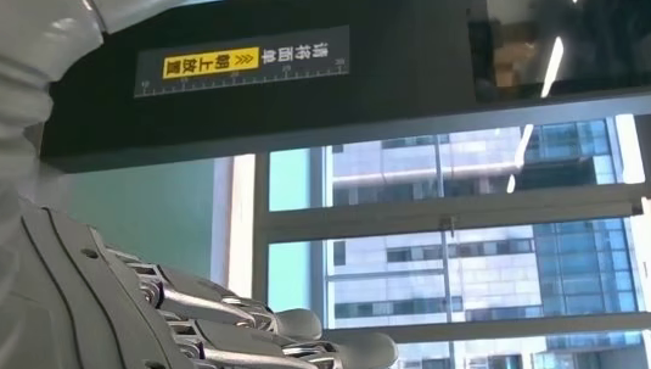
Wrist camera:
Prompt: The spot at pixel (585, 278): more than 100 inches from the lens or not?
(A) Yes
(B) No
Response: (B)

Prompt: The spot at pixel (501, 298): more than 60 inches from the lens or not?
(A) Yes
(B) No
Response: (A)

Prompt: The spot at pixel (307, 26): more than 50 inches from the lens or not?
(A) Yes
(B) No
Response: (B)

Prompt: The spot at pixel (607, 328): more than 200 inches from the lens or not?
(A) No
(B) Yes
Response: (A)

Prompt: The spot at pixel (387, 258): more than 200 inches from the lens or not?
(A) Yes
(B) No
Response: (B)

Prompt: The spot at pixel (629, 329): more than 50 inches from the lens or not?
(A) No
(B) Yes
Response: (B)

